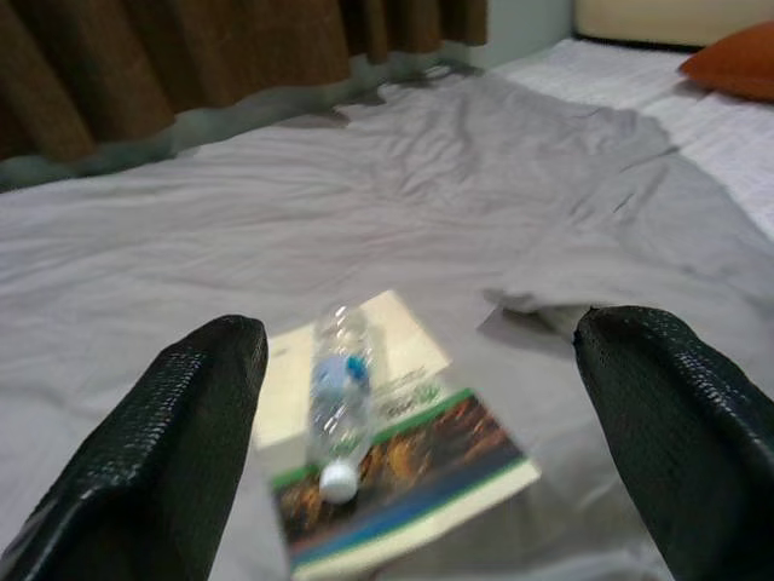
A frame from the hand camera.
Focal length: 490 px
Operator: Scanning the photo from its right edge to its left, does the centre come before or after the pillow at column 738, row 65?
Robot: after
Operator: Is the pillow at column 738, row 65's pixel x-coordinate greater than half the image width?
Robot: yes
